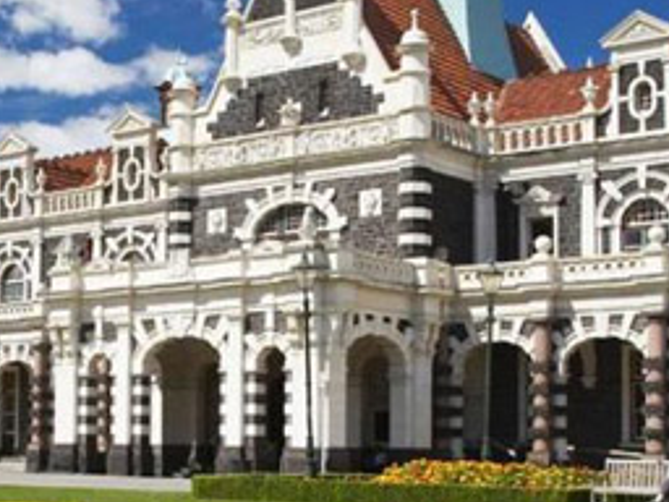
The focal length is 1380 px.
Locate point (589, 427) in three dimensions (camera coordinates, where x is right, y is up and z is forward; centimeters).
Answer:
(719, -504, 4019)

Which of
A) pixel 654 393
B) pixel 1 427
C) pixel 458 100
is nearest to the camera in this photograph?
pixel 654 393

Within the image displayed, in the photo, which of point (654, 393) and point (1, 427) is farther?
point (1, 427)

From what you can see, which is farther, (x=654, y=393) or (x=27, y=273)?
(x=27, y=273)

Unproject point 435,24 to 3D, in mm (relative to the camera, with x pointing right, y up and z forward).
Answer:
(3227, 7391, 46858)

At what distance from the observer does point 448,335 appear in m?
40.8

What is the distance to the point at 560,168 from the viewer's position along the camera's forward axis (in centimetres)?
4219

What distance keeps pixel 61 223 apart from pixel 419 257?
18.8 m

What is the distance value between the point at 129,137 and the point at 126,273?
11891 millimetres

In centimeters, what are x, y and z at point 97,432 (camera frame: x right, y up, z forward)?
(-729, -560, 4203)

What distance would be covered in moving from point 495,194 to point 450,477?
14.9m

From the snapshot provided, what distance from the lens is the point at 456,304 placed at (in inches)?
1609

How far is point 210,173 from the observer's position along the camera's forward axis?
44.6m

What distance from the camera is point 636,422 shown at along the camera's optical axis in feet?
130

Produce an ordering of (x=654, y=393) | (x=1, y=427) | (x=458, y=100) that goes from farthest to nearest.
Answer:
(x=1, y=427) → (x=458, y=100) → (x=654, y=393)

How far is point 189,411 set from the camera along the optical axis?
42.5m

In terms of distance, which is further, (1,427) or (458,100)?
(1,427)

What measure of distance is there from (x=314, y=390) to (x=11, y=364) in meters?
17.7

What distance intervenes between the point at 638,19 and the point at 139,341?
17033mm

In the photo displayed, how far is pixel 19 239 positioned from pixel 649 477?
33799mm

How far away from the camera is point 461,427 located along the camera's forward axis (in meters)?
40.7

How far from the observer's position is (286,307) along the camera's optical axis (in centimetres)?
3750

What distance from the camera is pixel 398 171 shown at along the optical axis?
4073 cm
